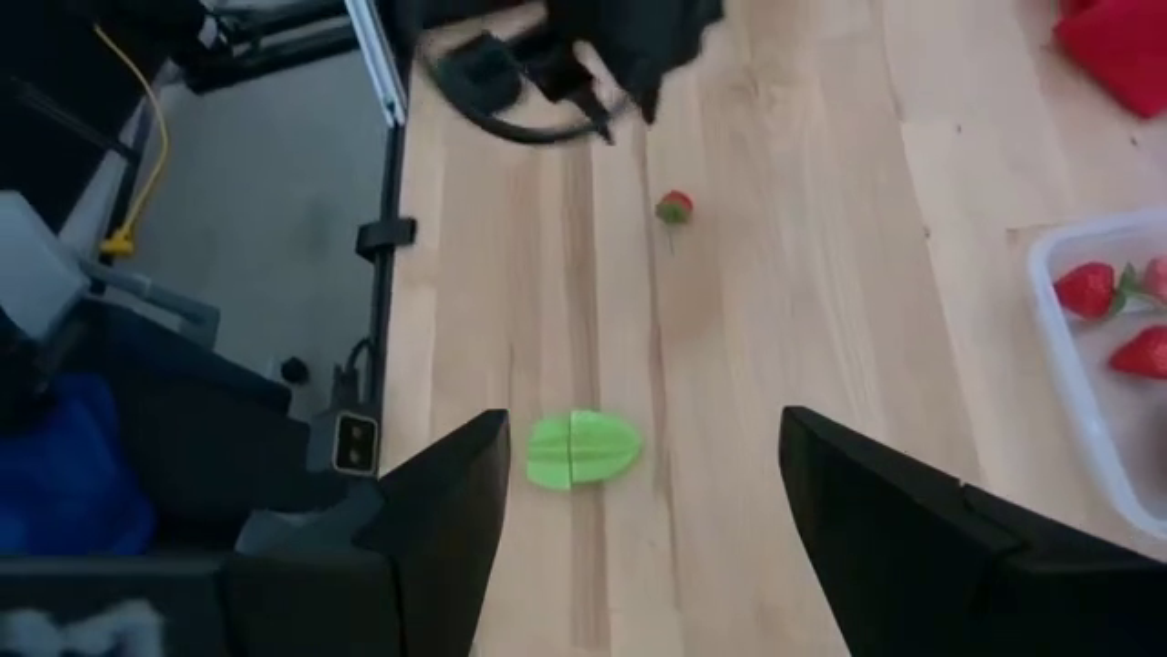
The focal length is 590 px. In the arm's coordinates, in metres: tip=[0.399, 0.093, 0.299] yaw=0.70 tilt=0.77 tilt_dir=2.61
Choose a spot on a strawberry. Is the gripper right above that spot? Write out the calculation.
Strawberry: at (1087, 294)
Spot straight below the gripper: (745, 517)
Gap right in the image ≈ 0.208 m
Gap up in the image ≈ 0.120 m
Image right, in the arm's axes = (cos(yaw), sin(yaw)) = (cos(0.70), sin(0.70)) = (0.765, 0.644)
Image up, in the arm's axes = (-sin(yaw), cos(yaw)) = (-0.644, 0.765)
Move = gap right × image right + gap up × image up = 0.208 × (0.765, 0.644) + 0.120 × (-0.644, 0.765) = (0.082, 0.226) m
Goal = tip + move = (0.399, 0.093) + (0.082, 0.226) = (0.481, 0.319) m
Length of the move = √(0.082² + 0.226²) = 0.240 m
Lined up (within 0.02 m)? 0.240 ≥ 0.02, so no
